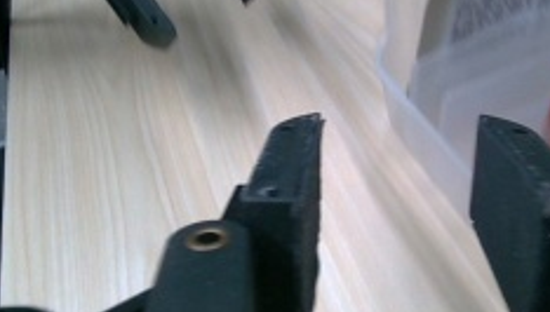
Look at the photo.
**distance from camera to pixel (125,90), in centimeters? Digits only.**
34.4

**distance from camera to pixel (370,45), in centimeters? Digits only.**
32.5

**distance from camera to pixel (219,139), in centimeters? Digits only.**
29.8

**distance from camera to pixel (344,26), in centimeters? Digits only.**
34.4

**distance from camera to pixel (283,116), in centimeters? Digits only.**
30.0

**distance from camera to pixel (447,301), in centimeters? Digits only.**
21.0

